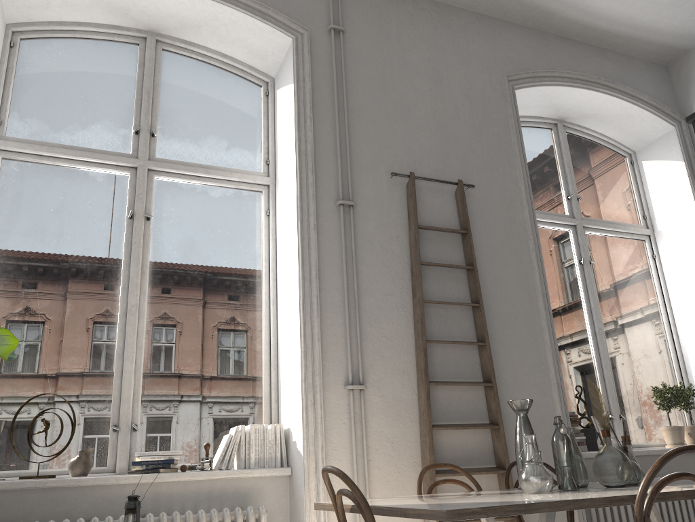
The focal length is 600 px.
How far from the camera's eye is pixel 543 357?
4.08m

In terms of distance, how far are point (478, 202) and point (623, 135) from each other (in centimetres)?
238

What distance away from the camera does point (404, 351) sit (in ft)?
12.1

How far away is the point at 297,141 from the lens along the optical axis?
387 centimetres

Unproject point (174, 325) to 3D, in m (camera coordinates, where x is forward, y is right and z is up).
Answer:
(3.72, -1.07, -0.37)

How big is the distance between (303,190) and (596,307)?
9.22 ft

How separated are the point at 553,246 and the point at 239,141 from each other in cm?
276

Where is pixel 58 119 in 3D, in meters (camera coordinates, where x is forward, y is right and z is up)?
(3.85, -1.85, 0.93)

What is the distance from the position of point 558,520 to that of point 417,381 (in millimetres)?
1242

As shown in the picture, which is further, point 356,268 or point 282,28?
point 282,28

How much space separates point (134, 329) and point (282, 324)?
888 mm

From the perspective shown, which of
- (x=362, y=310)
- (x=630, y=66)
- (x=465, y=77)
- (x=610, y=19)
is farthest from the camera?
(x=630, y=66)

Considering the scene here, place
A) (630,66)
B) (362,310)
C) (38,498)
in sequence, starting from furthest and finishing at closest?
(630,66) > (362,310) > (38,498)

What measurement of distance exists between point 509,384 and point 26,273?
3.03 meters

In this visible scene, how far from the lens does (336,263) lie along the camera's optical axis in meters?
3.71

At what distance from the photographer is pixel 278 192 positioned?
417cm

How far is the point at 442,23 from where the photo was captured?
4.77 m

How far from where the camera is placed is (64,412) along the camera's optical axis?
122 inches

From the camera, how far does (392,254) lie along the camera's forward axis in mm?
3884

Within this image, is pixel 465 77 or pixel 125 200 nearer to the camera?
pixel 125 200

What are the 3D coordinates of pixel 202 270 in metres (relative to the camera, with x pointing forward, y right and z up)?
(3.90, -0.94, -0.03)

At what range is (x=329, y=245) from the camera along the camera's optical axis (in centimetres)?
373

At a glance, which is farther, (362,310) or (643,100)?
(643,100)
